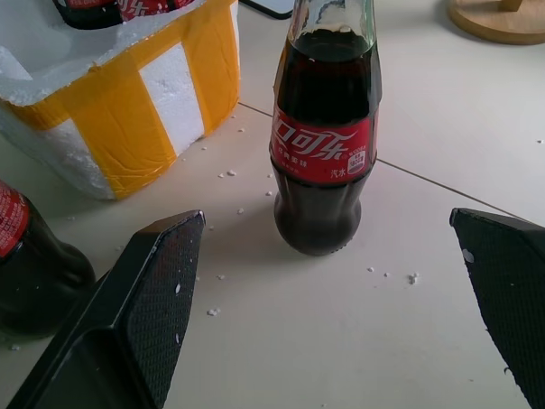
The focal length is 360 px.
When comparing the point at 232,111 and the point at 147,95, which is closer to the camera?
the point at 147,95

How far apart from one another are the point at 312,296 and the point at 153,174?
0.483ft

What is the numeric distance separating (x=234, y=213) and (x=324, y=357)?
11.2 centimetres

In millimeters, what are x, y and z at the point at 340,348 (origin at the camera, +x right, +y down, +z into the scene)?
(37, 79, 194)

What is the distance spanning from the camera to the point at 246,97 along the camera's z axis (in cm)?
33.1

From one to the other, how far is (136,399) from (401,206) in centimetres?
21.9

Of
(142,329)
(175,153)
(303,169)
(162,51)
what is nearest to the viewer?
(142,329)

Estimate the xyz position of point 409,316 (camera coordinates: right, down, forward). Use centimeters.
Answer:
(7.8, 6.4, 20.1)

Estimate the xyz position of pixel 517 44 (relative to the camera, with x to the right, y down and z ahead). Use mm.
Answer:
(255, -167, 365)

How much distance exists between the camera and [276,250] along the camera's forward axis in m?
0.23

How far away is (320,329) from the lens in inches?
7.94

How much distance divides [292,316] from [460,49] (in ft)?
1.08

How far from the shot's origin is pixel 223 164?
10.99 inches

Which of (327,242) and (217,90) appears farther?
(217,90)

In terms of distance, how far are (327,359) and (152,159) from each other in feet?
0.58

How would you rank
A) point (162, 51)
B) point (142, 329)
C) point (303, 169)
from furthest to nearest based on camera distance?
point (162, 51) > point (303, 169) > point (142, 329)

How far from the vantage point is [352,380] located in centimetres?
18.3

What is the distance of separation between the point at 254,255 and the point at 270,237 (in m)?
0.02

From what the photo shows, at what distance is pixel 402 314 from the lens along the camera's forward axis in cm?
20.3

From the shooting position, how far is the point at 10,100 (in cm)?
16.5

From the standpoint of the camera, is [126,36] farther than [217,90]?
No

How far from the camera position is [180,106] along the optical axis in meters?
0.26

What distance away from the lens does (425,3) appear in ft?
1.37
